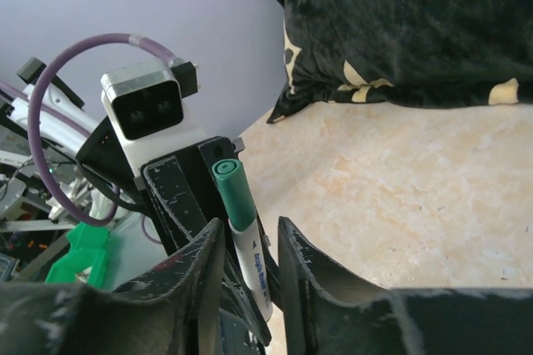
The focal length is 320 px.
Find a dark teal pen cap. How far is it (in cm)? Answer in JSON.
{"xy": [228, 169], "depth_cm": 12.3}
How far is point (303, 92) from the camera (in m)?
0.714
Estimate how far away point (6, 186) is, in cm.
78.6
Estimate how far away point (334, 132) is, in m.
0.632
